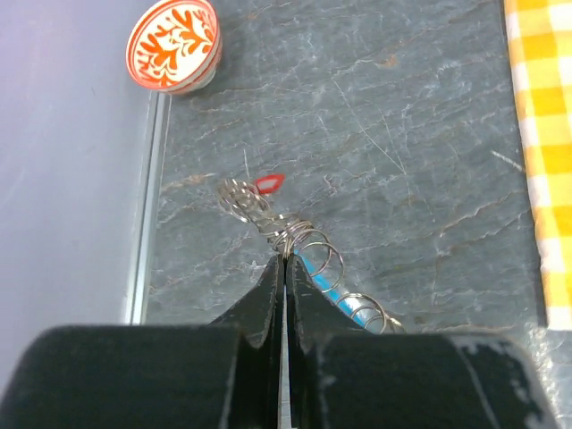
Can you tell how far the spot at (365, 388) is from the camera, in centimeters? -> 3.0 cm
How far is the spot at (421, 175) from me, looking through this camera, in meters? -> 0.322 m
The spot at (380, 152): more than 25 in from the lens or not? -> No
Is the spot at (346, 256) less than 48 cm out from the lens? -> Yes
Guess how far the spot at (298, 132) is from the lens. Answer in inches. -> 14.5 in
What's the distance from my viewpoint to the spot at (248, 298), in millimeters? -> 96 mm
